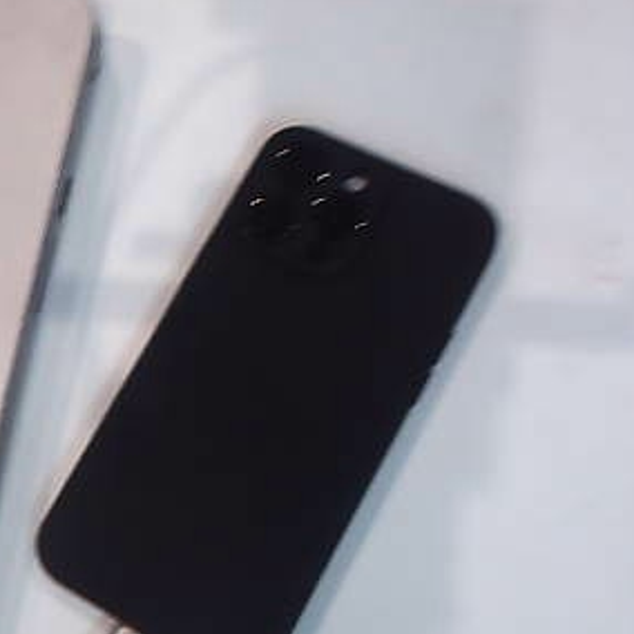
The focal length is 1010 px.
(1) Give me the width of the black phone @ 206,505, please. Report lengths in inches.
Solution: roughly 3.0in
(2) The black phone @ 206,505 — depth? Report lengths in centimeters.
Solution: roughly 29.3cm
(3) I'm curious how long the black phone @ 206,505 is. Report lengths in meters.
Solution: roughly 0.161m
